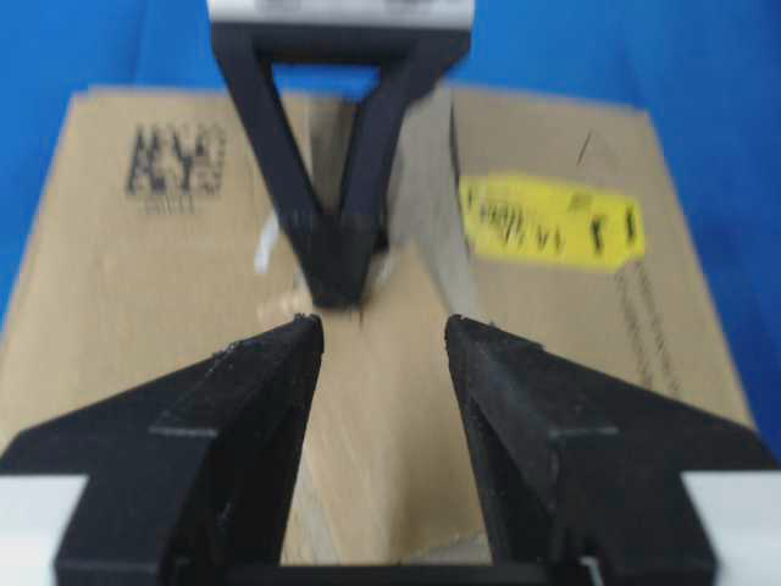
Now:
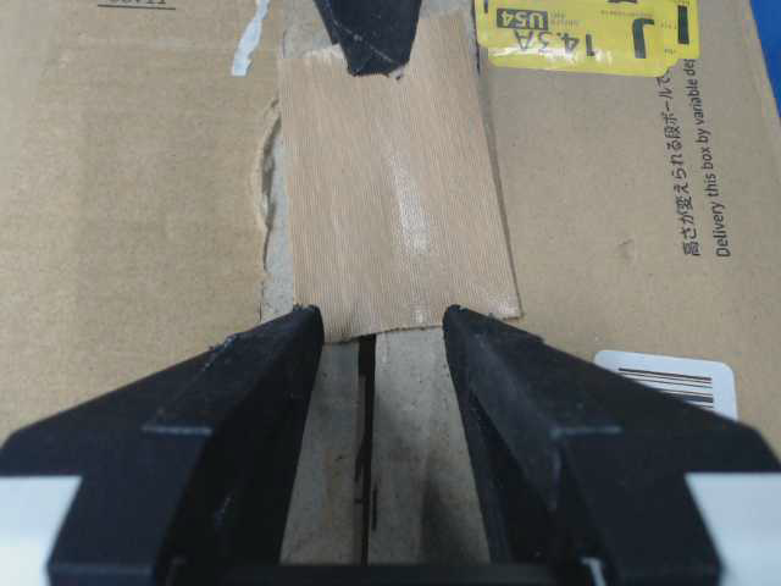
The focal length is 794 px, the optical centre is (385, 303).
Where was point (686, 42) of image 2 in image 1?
[633, 241]
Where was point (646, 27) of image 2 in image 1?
[601, 226]
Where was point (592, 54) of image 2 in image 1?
[560, 249]
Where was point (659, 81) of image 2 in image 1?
[616, 277]
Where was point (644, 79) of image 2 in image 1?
[604, 275]
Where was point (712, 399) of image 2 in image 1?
hidden
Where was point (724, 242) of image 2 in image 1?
hidden
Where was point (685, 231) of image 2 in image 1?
hidden
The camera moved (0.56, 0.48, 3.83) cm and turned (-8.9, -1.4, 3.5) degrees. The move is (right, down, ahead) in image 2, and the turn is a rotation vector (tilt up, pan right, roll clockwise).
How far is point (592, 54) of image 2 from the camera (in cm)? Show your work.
Match in image 1: (560, 249)
Lens distortion: small
Corrected for the turn = (560, 249) rotated by (8.9, 1.4, -3.5) degrees = (577, 110)
Shift in y = 110 - 54 = 56 px
Pixels from centre = 110 - 303 = -193 px
Depth = (focal length * move down - pixels from centre * move ahead) / shift = (794 * 0.48 - (-193) * 3.83) / 56 = (381.12 - (-739.19)) / 56 = 1120.31 / 56 = 20.0 cm
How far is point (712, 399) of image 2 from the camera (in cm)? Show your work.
Match in image 1: hidden, so can't triangulate
Depth by eye: about 17.3 cm
